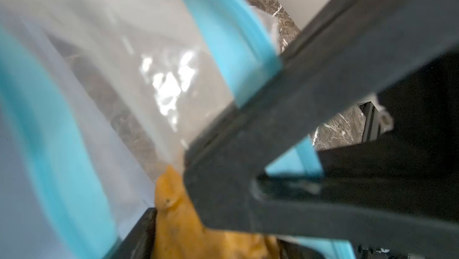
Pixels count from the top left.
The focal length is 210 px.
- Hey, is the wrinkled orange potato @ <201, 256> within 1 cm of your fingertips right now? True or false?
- false
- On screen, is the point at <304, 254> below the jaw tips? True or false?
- true
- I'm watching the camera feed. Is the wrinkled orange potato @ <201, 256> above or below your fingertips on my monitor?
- below
